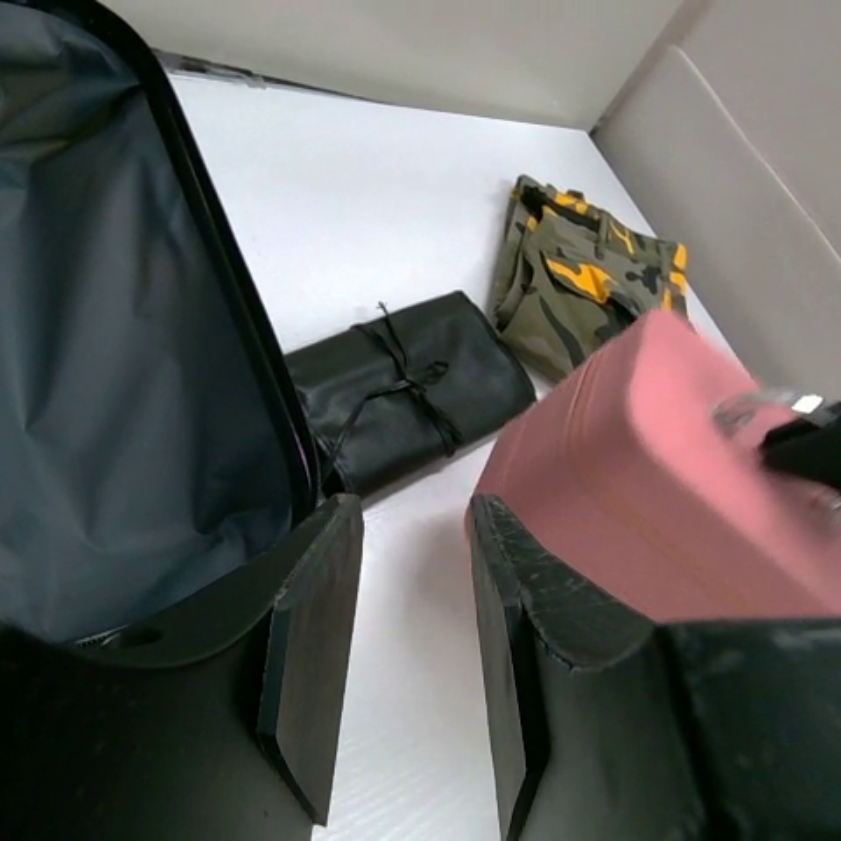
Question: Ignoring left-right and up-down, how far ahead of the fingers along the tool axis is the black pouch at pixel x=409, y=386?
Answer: 27.0 cm

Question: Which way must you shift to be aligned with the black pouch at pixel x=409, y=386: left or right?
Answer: left

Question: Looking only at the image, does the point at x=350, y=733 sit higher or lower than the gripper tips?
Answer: lower

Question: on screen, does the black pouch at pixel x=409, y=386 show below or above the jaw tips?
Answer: above

